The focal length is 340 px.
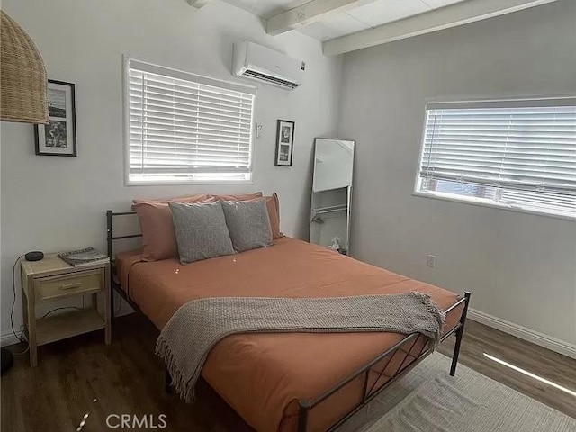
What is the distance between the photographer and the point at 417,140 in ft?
11.5

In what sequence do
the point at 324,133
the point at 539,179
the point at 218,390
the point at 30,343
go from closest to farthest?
the point at 218,390, the point at 30,343, the point at 539,179, the point at 324,133

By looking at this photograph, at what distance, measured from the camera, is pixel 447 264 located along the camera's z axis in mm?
3342

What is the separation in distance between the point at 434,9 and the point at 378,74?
92 centimetres

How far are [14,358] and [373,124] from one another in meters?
3.68

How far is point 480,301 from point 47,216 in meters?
3.55

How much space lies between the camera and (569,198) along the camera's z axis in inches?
105

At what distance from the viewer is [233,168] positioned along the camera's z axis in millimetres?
3293

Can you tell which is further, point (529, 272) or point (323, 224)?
point (323, 224)

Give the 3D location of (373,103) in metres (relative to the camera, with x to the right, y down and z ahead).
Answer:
(0.94, -1.25, 3.81)

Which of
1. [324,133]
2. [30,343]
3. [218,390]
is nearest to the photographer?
[218,390]

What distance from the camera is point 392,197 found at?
3.74 metres

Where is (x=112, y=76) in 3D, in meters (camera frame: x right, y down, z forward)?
(-1.24, -0.98, 2.43)

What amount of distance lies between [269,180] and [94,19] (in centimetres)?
194

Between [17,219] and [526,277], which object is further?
[526,277]

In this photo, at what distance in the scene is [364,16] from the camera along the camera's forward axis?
121 inches

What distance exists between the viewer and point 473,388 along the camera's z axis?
86.3 inches

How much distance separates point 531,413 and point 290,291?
61.9 inches

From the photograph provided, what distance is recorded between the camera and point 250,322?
158 cm

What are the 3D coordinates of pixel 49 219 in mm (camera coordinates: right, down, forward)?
(-1602, 21, 2312)

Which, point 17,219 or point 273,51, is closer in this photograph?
point 17,219

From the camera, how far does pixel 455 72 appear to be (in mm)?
3141

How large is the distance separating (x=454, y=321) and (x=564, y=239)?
1.32 m
